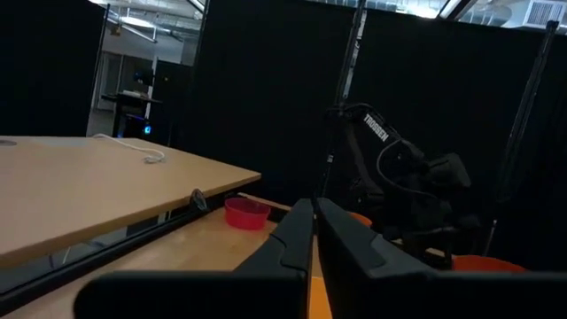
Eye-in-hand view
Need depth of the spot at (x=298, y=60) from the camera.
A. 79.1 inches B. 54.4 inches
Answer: B
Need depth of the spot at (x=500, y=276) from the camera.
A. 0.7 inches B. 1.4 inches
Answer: B
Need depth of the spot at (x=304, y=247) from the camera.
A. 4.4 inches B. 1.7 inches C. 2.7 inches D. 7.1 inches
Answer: C
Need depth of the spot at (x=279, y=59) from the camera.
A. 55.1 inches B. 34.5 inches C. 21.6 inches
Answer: A
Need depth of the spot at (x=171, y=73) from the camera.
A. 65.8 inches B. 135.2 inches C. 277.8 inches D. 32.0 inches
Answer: B
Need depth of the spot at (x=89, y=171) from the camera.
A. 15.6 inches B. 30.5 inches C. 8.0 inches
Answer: B
